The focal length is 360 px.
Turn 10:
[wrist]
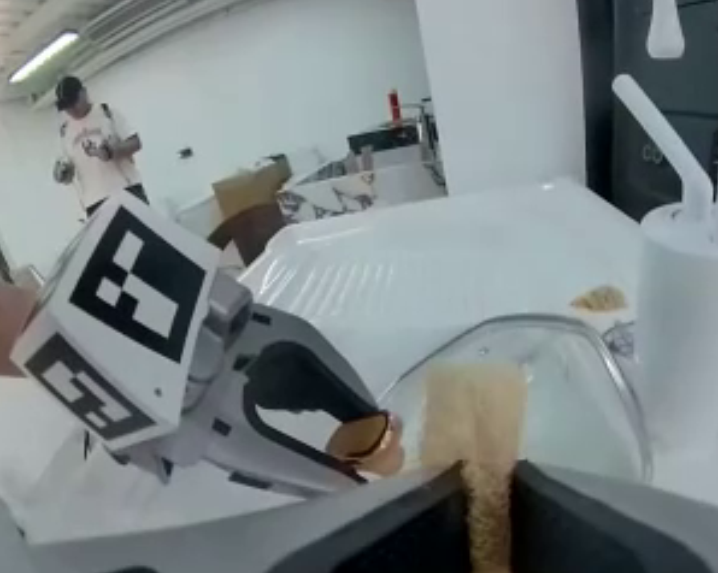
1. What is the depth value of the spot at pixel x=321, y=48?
about 3896 mm
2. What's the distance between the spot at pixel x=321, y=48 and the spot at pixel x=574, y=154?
about 4288 mm
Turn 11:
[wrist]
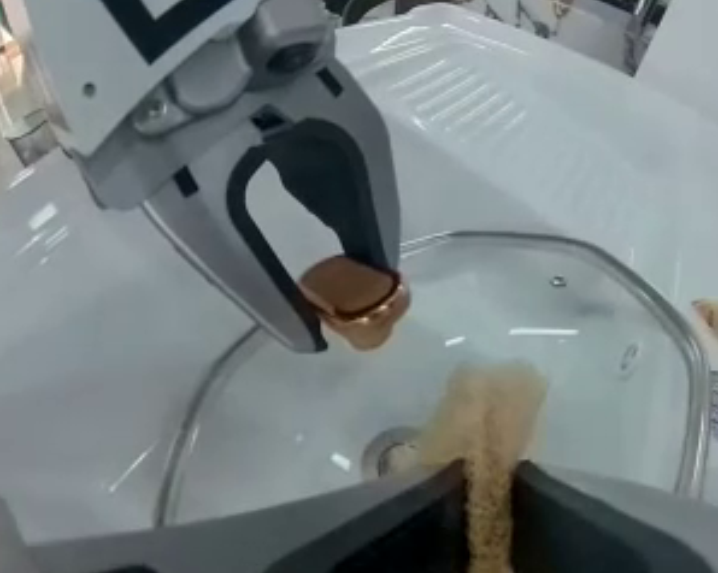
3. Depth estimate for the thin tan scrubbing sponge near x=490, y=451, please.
about 96 mm
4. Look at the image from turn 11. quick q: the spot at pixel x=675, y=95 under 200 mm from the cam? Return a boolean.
false
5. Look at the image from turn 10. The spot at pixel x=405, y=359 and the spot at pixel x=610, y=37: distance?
about 630 mm
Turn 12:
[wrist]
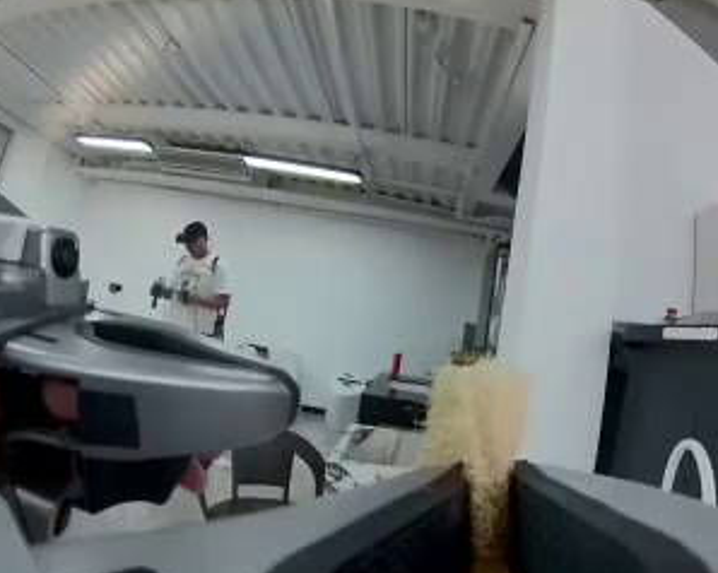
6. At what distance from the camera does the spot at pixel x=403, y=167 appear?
about 3796 mm
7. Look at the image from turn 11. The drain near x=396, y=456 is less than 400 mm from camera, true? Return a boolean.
true
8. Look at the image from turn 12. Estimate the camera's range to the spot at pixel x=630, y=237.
about 1616 mm
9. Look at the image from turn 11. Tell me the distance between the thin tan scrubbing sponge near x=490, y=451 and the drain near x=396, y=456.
about 202 mm
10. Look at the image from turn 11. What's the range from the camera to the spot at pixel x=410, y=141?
about 324 mm
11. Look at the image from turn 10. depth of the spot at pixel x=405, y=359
about 392 mm
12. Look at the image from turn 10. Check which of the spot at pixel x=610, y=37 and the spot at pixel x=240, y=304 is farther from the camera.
the spot at pixel x=610, y=37
